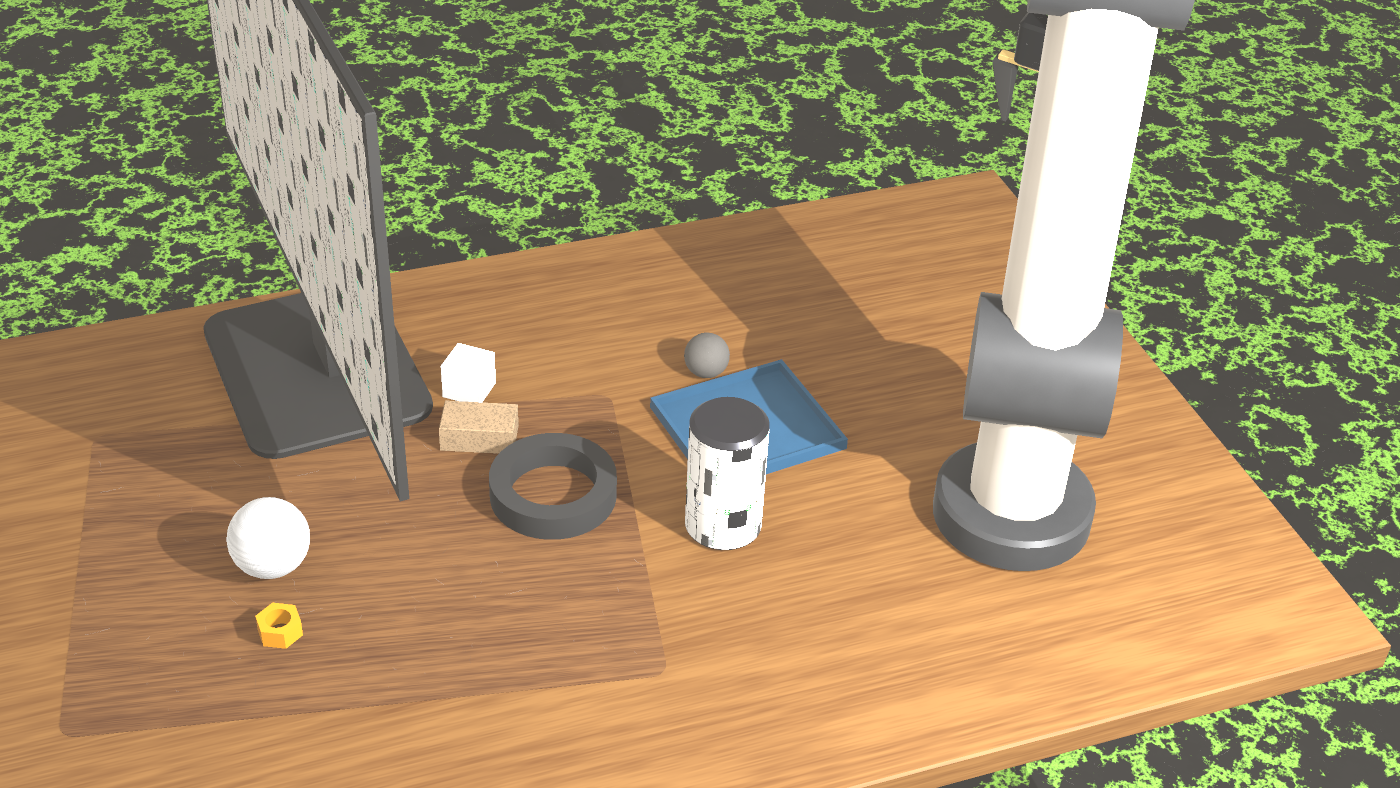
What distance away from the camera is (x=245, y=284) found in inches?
123.82

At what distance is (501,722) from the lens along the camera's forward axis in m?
1.431

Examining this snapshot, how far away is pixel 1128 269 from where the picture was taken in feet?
10.741

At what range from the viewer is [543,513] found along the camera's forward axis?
157.4 cm

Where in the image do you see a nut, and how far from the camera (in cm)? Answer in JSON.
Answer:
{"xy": [275, 618], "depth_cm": 149.4}

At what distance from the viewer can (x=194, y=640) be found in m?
1.483

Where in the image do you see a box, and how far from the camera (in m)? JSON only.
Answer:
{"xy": [477, 426], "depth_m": 1.651}

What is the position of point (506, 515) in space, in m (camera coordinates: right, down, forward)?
(-0.165, 0.104, 1.586)

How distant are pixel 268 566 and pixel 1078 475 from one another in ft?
2.267

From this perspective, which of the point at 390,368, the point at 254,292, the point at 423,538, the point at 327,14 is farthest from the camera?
the point at 327,14

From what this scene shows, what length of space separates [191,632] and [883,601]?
0.562 meters

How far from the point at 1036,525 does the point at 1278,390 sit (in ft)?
5.275

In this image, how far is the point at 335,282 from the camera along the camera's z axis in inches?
59.53

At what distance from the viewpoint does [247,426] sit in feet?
5.463

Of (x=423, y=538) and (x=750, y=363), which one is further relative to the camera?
(x=750, y=363)

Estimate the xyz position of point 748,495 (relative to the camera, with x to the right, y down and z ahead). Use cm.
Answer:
(4.0, 8.4, 154.3)

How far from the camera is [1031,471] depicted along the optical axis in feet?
5.045

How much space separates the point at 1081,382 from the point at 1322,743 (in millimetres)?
1231

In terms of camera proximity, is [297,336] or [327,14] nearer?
[297,336]
